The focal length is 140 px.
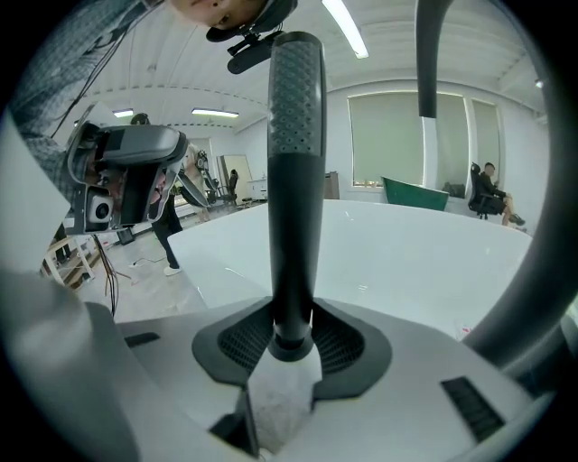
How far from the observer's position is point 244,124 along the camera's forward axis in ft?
13.027

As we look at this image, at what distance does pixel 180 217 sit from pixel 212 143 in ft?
9.106

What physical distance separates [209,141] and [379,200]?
5.579 metres

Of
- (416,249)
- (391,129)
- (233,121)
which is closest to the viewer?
(416,249)

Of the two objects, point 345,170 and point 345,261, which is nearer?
point 345,261

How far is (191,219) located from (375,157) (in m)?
5.286

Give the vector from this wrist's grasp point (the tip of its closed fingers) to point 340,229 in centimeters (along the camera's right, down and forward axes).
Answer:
(25.8, -5.4, 56.3)

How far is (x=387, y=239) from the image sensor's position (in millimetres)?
588

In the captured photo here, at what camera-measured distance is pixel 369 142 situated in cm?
261.4

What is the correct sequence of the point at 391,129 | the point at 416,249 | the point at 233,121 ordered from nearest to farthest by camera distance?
the point at 416,249 → the point at 391,129 → the point at 233,121

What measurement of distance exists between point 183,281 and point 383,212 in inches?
66.08

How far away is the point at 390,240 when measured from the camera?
581 millimetres

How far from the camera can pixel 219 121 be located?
3.542 meters

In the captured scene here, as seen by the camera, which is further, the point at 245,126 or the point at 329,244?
the point at 245,126

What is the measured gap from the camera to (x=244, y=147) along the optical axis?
14.732ft

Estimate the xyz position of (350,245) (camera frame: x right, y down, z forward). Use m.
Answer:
(0.289, 0.078, 0.631)

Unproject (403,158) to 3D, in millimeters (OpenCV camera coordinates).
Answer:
(2488, -1598, 2324)

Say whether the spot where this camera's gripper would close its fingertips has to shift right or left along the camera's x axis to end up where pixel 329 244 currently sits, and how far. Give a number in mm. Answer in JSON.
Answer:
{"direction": "right", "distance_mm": 196}

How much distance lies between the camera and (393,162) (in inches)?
98.34

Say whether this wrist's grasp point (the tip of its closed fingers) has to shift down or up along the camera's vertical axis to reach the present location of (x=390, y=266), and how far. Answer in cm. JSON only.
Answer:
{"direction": "down", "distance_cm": 11.6}

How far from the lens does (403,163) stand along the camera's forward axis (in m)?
2.368

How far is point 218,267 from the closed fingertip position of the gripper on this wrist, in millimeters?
320

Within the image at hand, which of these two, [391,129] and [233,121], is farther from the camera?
[233,121]

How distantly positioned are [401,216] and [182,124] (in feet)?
18.486

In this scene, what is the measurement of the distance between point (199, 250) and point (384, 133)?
382.3cm

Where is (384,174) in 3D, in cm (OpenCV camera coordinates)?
(218.3, -130.5, 272.3)

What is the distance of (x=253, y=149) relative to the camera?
14.181ft
